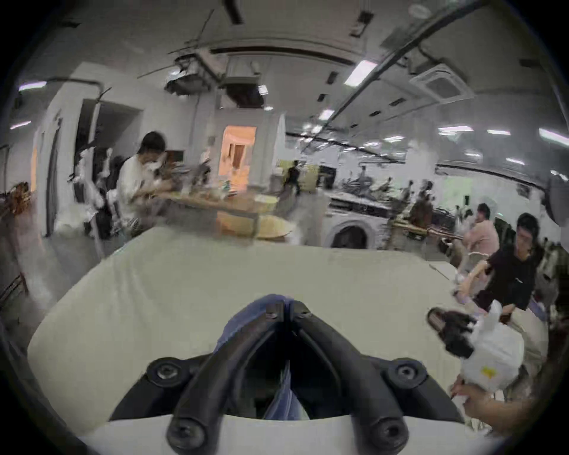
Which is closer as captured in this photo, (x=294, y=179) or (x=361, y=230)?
(x=361, y=230)

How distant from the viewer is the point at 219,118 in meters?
5.01

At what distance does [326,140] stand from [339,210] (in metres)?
7.19

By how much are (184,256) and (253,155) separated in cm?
570.9

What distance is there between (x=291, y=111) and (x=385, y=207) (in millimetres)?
7347

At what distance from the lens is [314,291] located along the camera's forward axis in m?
0.62

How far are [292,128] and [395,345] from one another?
319.21 inches

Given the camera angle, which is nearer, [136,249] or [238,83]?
[136,249]

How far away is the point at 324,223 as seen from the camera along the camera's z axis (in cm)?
131.8

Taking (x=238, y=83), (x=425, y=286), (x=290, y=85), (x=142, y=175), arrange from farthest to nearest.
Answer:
1. (x=290, y=85)
2. (x=238, y=83)
3. (x=142, y=175)
4. (x=425, y=286)

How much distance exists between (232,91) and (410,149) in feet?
21.91

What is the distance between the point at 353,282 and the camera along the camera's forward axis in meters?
0.70

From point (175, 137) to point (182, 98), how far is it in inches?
58.11

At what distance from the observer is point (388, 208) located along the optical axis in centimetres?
129.2

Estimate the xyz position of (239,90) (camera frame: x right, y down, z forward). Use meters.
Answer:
(-1.329, -4.022, 3.737)

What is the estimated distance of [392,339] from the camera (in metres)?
0.39

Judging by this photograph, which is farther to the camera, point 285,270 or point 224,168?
point 224,168

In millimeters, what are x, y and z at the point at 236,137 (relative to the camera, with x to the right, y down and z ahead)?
(-1776, -3320, 5494)

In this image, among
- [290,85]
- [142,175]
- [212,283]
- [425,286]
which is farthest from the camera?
[290,85]

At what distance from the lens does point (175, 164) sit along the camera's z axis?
4.29m

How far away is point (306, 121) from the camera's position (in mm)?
6748

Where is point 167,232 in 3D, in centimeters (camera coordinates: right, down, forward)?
(-68.9, 2.5, 84.0)

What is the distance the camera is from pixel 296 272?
0.74 metres
